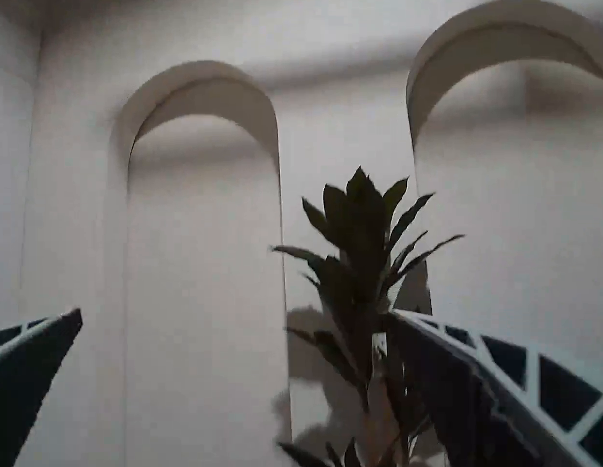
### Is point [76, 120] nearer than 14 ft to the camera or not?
yes

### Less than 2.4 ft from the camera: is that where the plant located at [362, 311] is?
no

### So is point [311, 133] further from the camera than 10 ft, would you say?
no

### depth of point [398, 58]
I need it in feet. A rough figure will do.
6 ft

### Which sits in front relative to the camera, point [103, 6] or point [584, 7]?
point [584, 7]

